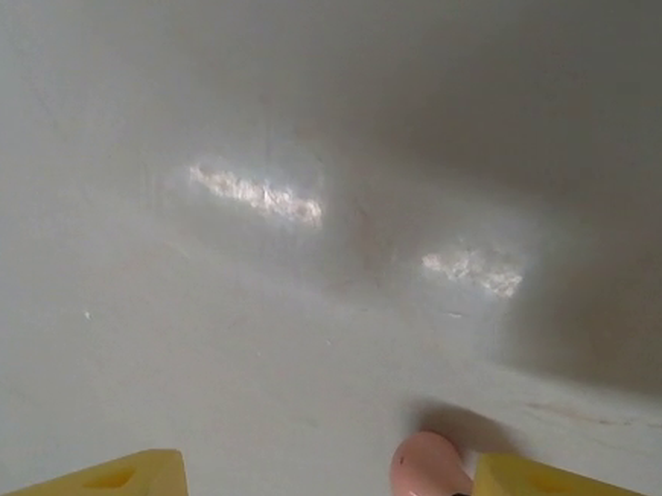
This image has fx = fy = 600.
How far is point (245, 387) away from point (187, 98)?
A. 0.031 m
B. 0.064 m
B
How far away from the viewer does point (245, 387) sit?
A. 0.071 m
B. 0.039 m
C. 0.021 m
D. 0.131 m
D
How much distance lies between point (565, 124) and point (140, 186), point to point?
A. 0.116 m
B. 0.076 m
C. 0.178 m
B
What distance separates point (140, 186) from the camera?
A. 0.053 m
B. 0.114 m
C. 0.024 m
B
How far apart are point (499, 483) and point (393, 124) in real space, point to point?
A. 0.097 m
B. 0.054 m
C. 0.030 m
B
